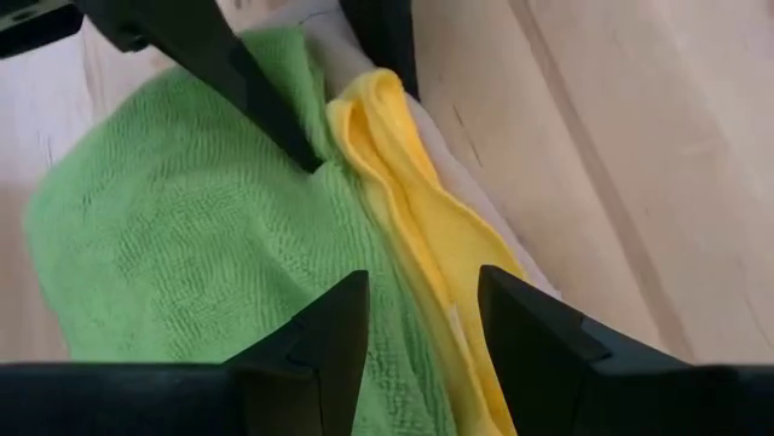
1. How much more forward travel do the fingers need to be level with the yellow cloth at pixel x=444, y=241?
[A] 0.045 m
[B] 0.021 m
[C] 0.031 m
C
